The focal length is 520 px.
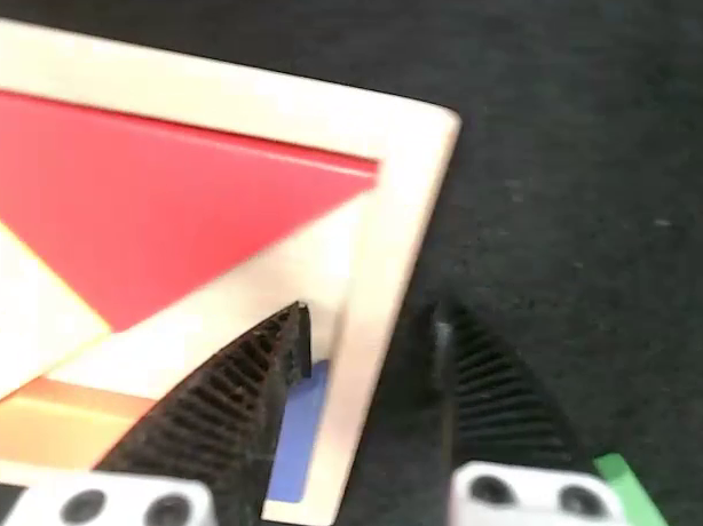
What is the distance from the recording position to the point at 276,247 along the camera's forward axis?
11.5cm

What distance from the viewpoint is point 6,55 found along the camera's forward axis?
3.65 inches

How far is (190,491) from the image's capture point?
0.247 feet

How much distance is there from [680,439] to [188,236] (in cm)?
14.0

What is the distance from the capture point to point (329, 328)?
12.6cm

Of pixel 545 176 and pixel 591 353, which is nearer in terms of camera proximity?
pixel 545 176

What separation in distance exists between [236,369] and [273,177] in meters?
0.039

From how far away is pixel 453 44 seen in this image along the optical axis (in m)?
0.094

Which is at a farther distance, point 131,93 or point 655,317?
point 655,317

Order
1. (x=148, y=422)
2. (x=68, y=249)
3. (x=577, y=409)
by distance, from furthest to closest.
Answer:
(x=577, y=409) → (x=68, y=249) → (x=148, y=422)

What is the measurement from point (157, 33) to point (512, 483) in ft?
0.313

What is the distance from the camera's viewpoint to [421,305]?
12.3cm

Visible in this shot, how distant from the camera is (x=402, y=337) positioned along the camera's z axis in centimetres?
12.8

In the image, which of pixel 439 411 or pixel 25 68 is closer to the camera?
pixel 25 68

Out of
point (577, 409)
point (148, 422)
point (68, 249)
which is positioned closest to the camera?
point (148, 422)

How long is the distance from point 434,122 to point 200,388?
6.7 centimetres

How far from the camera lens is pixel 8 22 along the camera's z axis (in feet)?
0.302

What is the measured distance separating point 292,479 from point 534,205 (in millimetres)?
98

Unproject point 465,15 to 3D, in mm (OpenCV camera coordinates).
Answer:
(20, -44, 92)

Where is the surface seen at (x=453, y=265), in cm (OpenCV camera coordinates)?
(2.3, 0.1, 11.8)

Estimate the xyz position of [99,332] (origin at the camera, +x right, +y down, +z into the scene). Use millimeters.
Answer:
(-59, 16, 121)

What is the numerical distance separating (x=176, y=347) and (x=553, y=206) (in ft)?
0.308

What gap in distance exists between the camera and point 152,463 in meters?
0.082
